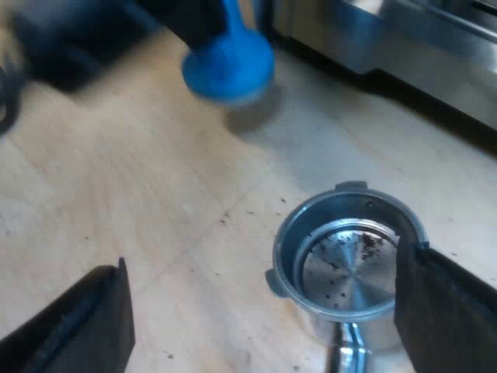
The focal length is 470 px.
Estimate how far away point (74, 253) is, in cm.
24.8
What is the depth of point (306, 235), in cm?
20.3
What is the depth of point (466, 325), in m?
0.082
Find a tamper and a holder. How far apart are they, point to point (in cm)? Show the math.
Tamper: at (228, 57), depth ≈ 24.0 cm
Holder: at (349, 259), depth ≈ 20.3 cm
Gap in the image plane ≈ 11.1 cm
Depth gap = 24.0 - 20.3 = 3.7 cm
Straight-line distance = √(gap in the image plane² + depth gap²) = √(11.1² + 3.7²) = 11.7 cm
